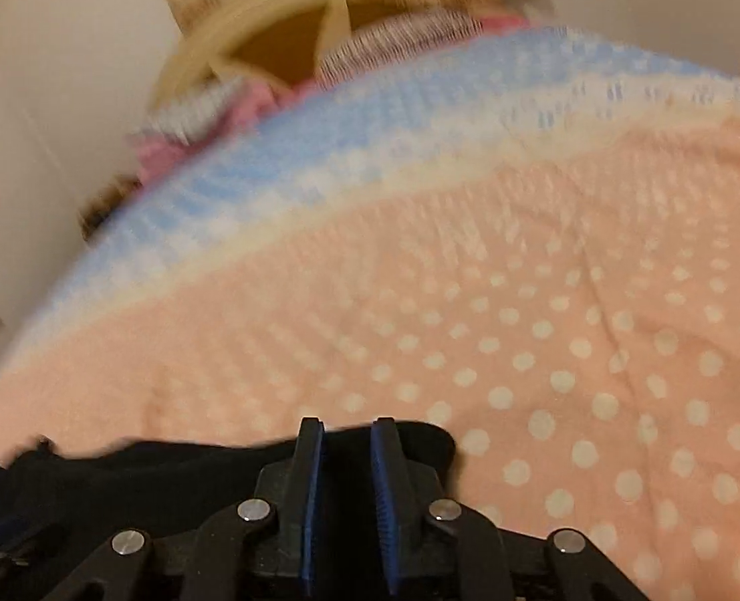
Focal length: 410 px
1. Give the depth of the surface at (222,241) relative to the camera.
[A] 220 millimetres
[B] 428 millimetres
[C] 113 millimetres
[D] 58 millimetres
B
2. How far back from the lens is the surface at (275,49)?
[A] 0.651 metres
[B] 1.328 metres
B
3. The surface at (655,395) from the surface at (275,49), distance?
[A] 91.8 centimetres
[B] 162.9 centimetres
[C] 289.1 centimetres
B
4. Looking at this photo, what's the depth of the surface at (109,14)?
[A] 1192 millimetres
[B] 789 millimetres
A
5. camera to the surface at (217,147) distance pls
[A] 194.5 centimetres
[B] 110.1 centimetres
B
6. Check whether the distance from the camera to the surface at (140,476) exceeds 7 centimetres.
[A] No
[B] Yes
B
